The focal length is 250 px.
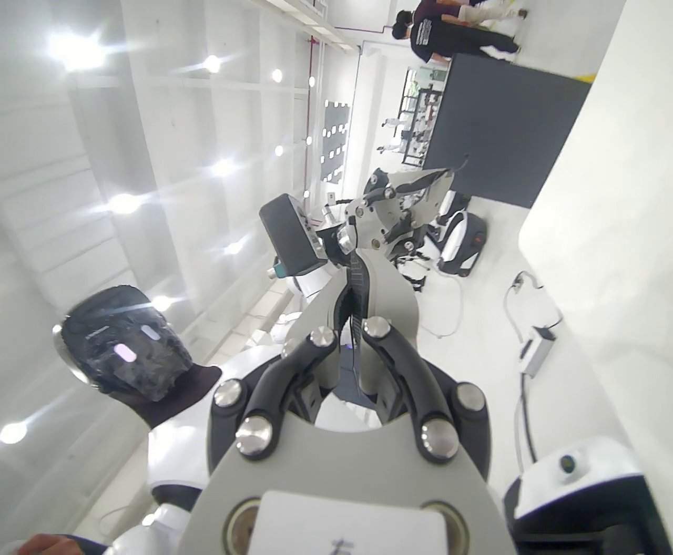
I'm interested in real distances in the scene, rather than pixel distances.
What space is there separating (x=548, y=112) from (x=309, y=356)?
1.825 meters

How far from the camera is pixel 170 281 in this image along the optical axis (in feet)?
13.969

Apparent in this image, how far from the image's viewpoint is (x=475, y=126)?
1.456m

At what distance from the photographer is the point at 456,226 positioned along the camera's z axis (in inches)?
112.76

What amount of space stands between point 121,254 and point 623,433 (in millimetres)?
5143

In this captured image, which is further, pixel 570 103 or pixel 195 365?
pixel 570 103

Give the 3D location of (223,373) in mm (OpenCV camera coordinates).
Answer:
(-233, 202, 454)

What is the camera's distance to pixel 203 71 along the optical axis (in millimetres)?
3873

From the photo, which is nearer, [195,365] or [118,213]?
[195,365]

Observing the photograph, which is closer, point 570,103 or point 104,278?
point 570,103

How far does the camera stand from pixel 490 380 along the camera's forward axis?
1815 millimetres

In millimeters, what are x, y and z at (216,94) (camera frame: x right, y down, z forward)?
(-2322, -3001, 4193)

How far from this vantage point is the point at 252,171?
5361 millimetres

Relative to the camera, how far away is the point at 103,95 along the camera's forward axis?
2857mm

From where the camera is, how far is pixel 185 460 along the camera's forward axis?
346mm

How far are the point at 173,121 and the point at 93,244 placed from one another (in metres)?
2.154

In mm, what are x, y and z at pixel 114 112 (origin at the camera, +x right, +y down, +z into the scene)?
(-3134, -2040, 3017)

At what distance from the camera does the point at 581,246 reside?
42.6cm

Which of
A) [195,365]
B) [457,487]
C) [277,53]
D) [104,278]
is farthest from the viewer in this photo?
[277,53]

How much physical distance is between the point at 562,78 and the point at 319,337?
182.6 cm

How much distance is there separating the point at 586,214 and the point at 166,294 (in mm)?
5264

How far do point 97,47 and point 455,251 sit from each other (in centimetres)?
485.9

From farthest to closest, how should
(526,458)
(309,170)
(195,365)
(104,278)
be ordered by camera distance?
(309,170), (104,278), (526,458), (195,365)
